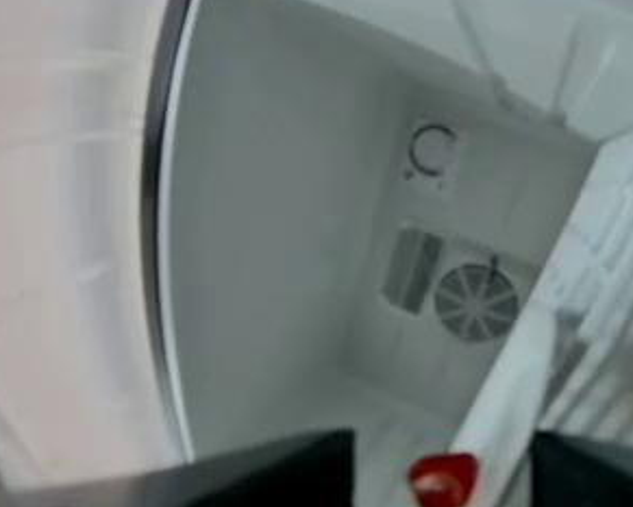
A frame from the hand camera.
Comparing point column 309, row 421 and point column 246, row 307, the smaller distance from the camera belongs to point column 246, row 307.
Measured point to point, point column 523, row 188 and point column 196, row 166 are twenty-five centimetres apart.
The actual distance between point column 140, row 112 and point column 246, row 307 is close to sixteen centimetres.
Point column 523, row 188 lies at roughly twenty-four centimetres from the camera.
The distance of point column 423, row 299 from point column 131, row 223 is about twenty-five centimetres.
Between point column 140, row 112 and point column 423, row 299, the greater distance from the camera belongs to point column 423, row 299.
